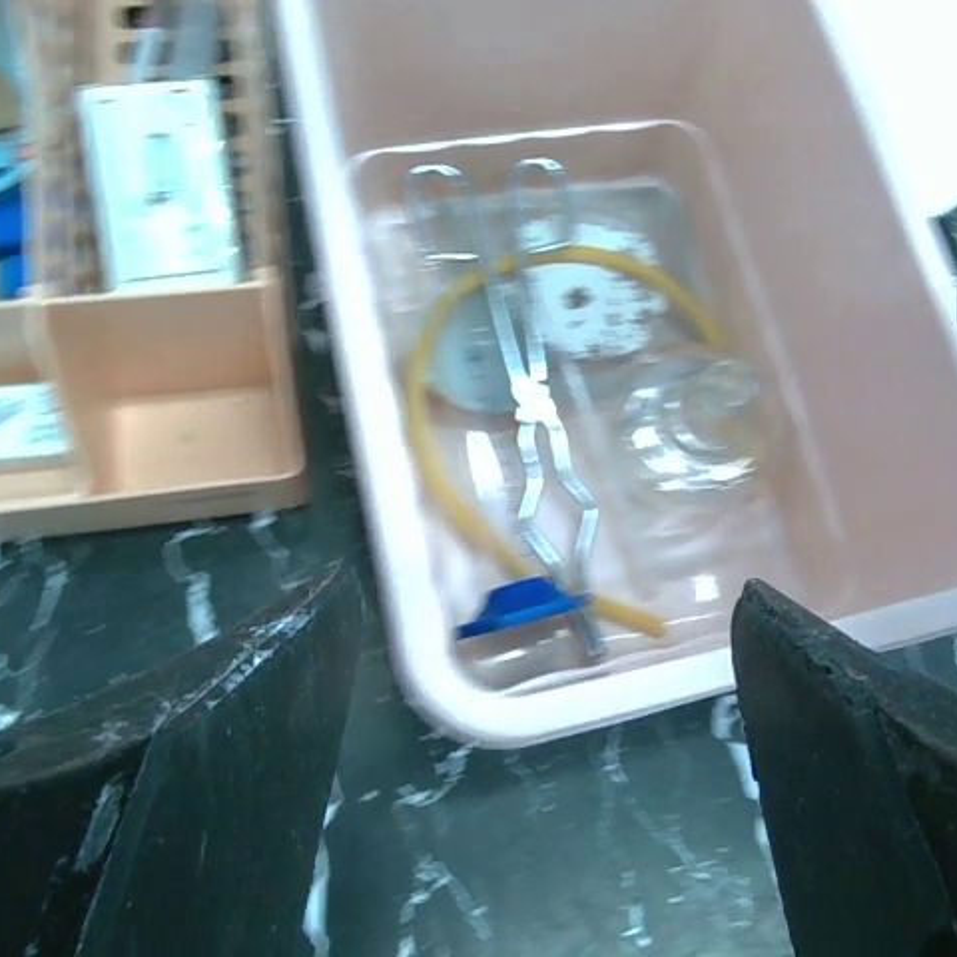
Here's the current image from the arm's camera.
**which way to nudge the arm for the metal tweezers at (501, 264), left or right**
Left

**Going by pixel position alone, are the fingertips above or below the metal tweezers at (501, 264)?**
Below

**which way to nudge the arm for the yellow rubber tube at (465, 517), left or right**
Left

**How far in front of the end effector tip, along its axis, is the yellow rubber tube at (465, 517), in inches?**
6.2 inches

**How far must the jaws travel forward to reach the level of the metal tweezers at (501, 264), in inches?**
10.5 inches

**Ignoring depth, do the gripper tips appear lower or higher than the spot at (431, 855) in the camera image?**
Higher

